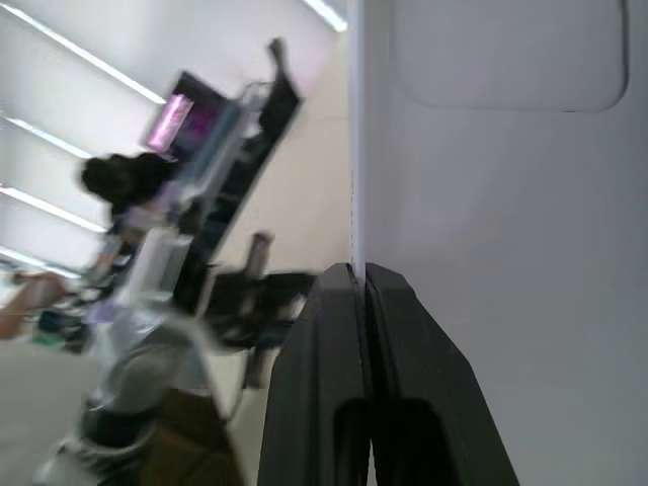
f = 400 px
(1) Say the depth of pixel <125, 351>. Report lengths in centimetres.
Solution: Roughly 27.5 centimetres.
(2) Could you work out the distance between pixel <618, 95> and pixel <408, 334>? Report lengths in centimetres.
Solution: About 13.1 centimetres, straight-line.
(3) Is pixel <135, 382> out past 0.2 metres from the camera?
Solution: Yes.
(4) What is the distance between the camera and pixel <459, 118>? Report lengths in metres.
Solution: It's 0.122 metres away.
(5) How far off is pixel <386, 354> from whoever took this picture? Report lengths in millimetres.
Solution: Somewhere near 64 millimetres.
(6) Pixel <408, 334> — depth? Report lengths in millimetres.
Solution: Around 67 millimetres.
